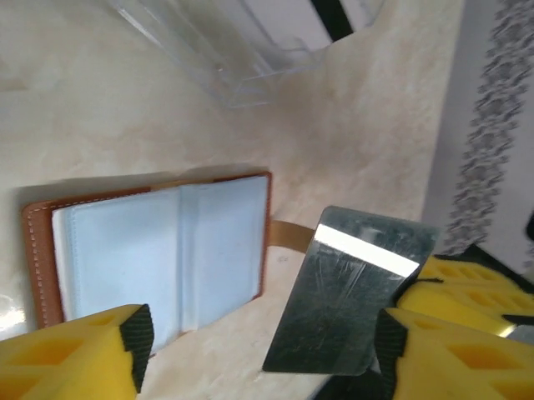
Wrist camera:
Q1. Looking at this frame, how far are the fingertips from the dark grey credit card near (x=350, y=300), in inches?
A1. ~2.2in

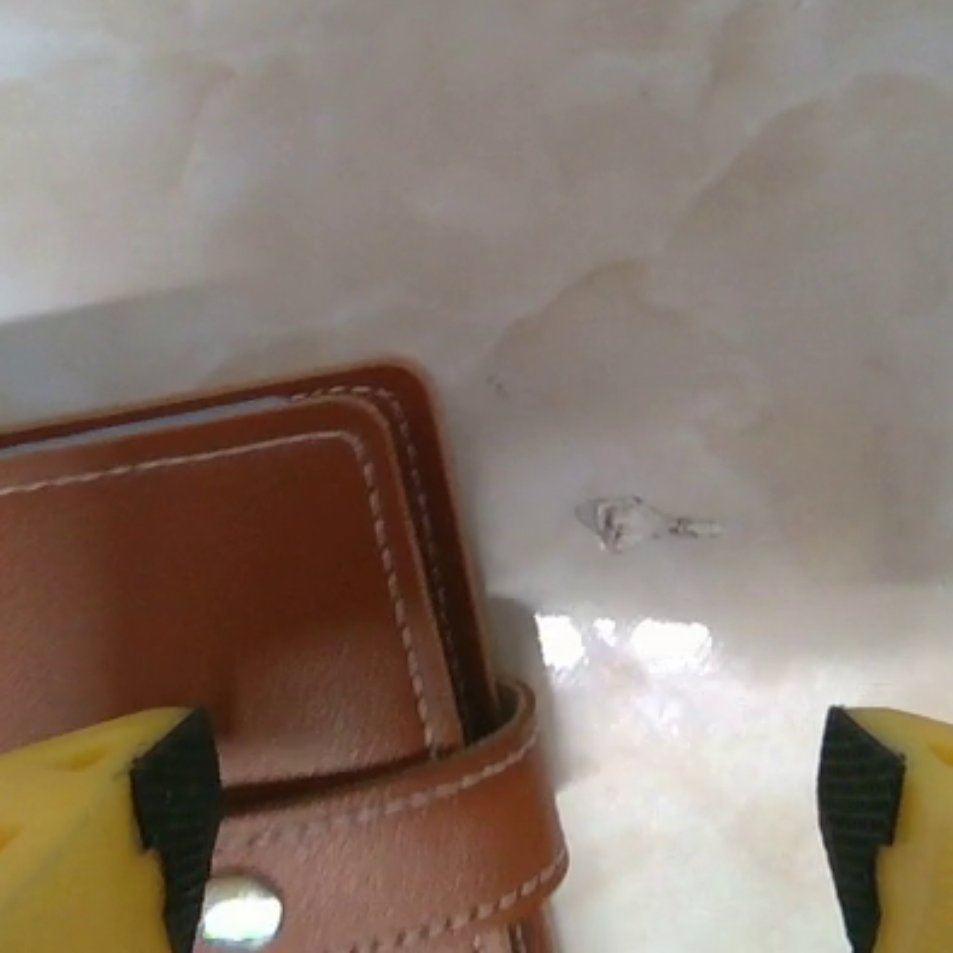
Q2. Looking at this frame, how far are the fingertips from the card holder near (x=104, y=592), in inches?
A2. ~1.8in

